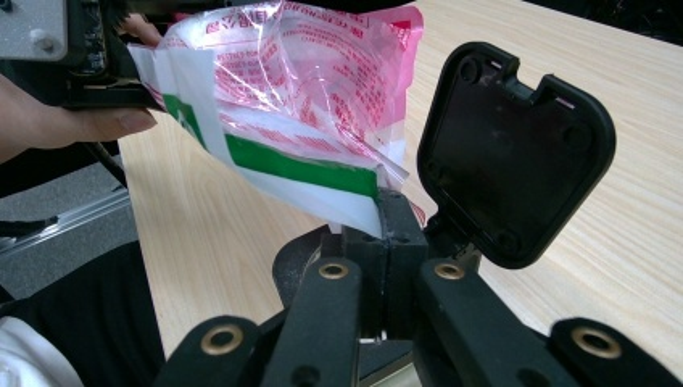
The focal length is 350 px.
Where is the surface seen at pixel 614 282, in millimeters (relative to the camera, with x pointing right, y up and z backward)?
(176, -58, -224)

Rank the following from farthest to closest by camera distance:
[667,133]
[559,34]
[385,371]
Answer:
[559,34] → [667,133] → [385,371]

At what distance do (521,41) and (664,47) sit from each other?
15.0 cm

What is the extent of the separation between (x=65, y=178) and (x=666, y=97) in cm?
176.9

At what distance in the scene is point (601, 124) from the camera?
0.316ft

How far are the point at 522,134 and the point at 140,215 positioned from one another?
1.031ft

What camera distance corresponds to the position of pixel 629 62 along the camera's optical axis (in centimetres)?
38.8

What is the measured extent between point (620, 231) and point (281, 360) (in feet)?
0.943

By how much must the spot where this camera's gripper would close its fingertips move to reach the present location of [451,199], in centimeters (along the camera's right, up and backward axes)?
(4.3, 0.4, -5.0)

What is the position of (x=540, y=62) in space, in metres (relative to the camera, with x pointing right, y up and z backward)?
(0.234, 0.154, -0.408)

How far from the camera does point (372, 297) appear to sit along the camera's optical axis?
82mm

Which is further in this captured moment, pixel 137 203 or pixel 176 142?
pixel 176 142

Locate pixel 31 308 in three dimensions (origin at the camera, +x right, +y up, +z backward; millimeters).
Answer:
(-303, -113, -341)

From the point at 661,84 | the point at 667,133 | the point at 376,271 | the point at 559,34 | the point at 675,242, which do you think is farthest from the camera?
the point at 559,34

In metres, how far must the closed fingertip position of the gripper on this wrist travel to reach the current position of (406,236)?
0.031

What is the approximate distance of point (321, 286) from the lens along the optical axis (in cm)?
6.8

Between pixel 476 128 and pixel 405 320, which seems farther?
pixel 476 128

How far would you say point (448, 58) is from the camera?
14.0cm

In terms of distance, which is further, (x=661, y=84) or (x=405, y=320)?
(x=661, y=84)

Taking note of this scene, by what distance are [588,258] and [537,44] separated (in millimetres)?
317

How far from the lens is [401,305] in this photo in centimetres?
8.1

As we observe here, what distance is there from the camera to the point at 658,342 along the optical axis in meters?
0.198

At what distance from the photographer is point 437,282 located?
6.9 centimetres

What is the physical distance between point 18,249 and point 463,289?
5.178ft

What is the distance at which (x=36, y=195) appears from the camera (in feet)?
4.441

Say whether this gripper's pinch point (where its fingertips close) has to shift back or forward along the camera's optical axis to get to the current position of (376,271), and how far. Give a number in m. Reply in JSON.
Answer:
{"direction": "back", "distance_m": 0.031}

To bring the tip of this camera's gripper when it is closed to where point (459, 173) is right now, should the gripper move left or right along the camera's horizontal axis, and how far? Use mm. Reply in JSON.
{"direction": "right", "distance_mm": 43}
